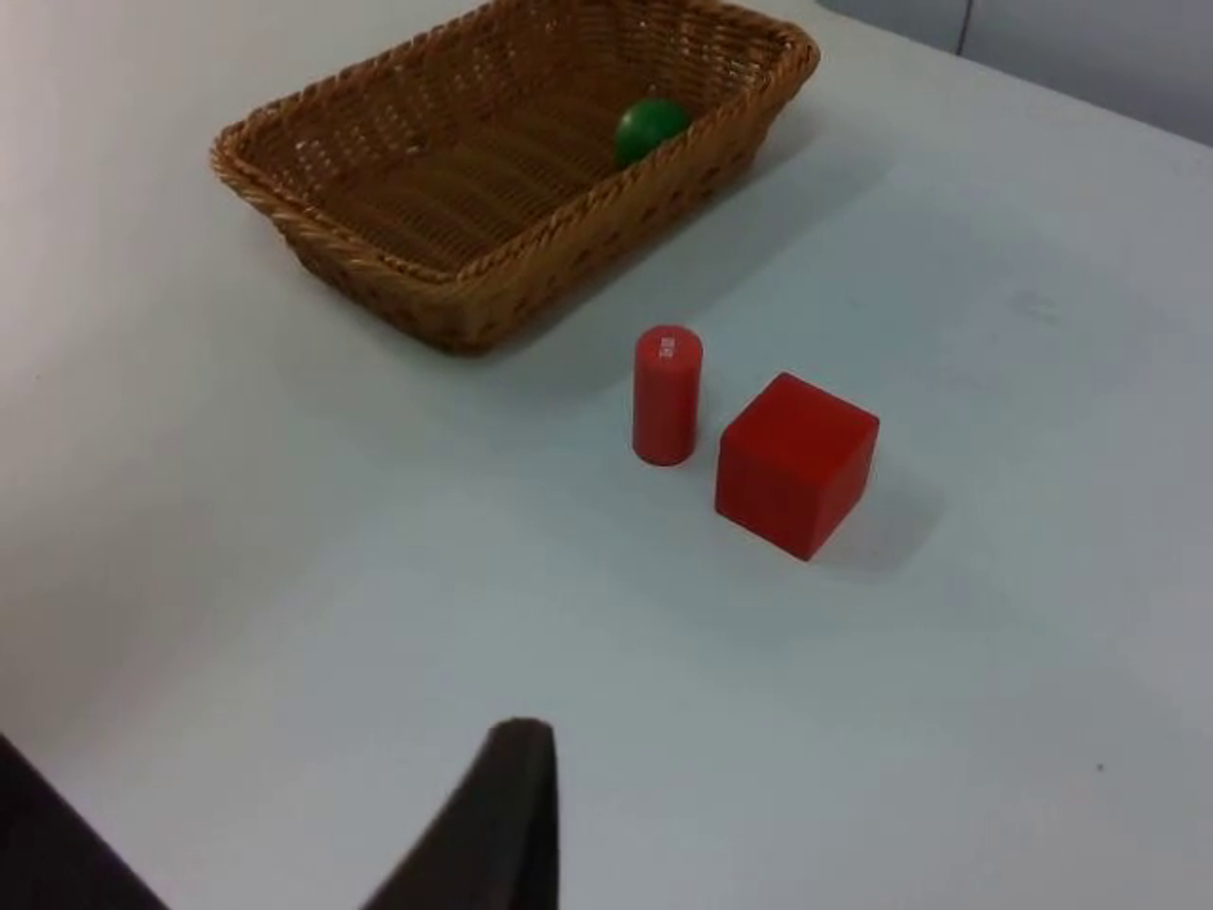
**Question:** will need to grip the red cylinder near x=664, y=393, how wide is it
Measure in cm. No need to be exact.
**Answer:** about 3 cm

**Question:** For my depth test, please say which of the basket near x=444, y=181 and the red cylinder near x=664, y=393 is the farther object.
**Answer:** the basket

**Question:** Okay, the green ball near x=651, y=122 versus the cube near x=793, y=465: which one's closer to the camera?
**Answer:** the cube

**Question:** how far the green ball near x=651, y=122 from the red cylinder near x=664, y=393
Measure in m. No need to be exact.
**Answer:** about 0.20 m

